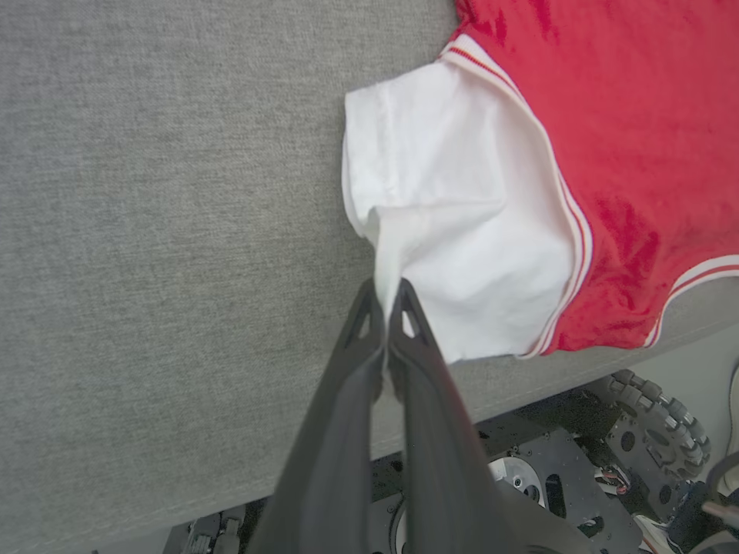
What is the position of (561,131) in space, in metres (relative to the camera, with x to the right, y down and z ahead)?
(0.091, -0.070, 0.175)

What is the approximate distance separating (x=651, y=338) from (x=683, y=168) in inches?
3.87

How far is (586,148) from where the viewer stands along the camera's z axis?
180 mm

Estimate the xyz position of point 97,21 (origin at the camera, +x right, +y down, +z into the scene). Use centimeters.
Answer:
(-9.1, -8.6, 11.8)

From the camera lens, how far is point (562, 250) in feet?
0.49

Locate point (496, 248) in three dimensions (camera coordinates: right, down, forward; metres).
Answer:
(0.047, -0.010, 0.138)

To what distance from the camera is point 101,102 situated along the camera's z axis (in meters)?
0.12

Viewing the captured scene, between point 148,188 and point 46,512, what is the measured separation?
4.81 inches

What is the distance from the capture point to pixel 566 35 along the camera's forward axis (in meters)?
0.17

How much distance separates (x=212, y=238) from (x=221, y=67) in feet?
0.20

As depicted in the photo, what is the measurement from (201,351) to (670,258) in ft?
0.83

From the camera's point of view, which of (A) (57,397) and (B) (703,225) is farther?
(B) (703,225)

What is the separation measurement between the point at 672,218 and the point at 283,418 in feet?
0.72

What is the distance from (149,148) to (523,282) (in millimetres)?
144

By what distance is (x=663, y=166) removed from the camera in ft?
0.65

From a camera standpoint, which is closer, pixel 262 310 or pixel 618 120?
pixel 262 310

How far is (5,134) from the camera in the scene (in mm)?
113

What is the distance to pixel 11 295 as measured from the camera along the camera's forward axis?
0.12 meters

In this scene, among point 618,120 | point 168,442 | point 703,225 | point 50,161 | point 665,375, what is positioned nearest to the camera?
point 50,161

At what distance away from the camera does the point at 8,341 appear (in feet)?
0.39

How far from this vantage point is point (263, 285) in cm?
14.3

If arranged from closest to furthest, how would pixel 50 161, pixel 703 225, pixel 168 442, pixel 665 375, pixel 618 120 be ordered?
pixel 50 161
pixel 168 442
pixel 618 120
pixel 703 225
pixel 665 375
